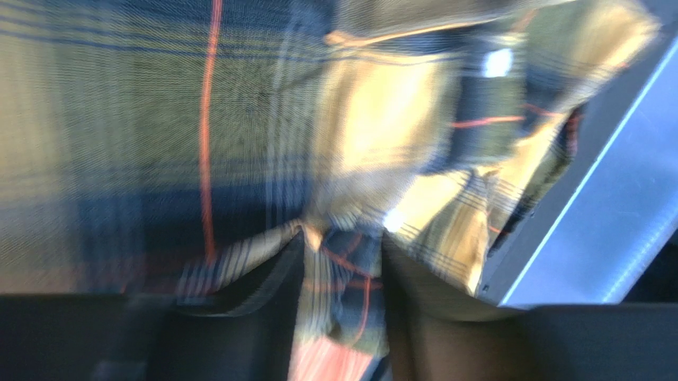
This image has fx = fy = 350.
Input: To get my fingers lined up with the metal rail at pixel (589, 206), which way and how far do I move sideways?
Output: right by 252mm
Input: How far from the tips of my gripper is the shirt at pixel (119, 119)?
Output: ~93mm
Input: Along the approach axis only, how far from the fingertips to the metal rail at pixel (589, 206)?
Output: ~135mm
